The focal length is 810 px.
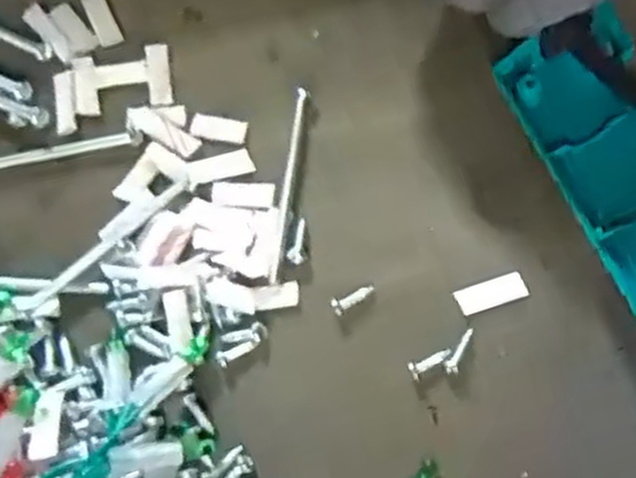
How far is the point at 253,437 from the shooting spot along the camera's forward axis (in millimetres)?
240

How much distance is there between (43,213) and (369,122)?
10.4 cm

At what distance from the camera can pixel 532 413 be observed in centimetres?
22.4

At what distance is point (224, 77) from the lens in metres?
0.28

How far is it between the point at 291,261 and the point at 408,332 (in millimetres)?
41

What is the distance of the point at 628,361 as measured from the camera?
0.22 m

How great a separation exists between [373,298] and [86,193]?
0.314 ft

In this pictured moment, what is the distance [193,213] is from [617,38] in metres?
0.14

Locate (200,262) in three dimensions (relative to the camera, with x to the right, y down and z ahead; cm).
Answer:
(-3.3, 0.7, 25.3)

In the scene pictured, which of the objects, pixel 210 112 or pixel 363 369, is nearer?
pixel 363 369

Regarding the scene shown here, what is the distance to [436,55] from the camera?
0.853 ft

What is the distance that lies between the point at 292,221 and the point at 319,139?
0.03 meters

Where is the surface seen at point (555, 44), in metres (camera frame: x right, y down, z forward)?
(0.071, -0.059, 0.239)

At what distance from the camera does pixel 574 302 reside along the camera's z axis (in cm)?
22.6

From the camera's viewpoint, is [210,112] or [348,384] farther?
[210,112]

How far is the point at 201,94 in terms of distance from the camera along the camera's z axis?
10.78 inches

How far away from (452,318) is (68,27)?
15.5cm

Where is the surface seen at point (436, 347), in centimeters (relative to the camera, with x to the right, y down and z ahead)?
(3.5, 3.2, 23.4)

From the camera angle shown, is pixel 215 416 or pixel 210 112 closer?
pixel 215 416

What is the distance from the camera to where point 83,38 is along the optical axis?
0.934 feet

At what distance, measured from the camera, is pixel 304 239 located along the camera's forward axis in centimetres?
25.0
